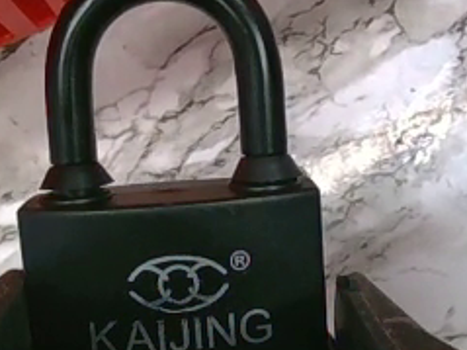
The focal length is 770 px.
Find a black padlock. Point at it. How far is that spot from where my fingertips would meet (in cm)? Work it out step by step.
Where the fingertips would meet: pixel (189, 293), depth ~ 14.9 cm
Black padlock: pixel (174, 294), depth ~ 12.9 cm
Ahead = object depth - fingertip depth = 12.9 - 14.9 = -2.0 cm
Right of the fingertips ~ -0.2 cm
Down from the fingertips ~ -0.2 cm
Distance = sqrt(ahead**2 + right**2 + down**2) = sqrt((-2.0)**2 + (-0.2)**2 + (-0.2)**2) = 2.0 cm
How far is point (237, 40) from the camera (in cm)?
13.6
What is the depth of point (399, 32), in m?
0.318
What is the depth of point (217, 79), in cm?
31.4
